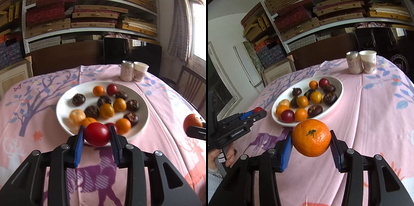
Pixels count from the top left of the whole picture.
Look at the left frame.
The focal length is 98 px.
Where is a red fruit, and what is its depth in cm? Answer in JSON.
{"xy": [97, 134], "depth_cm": 10.4}
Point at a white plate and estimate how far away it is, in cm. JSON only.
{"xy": [144, 120], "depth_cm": 22.0}
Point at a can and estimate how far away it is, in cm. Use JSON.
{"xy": [127, 71], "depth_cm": 40.4}
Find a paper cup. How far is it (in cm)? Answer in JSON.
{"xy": [140, 71], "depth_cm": 39.7}
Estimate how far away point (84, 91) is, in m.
0.34
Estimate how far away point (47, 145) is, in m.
0.20
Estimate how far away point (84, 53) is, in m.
1.01
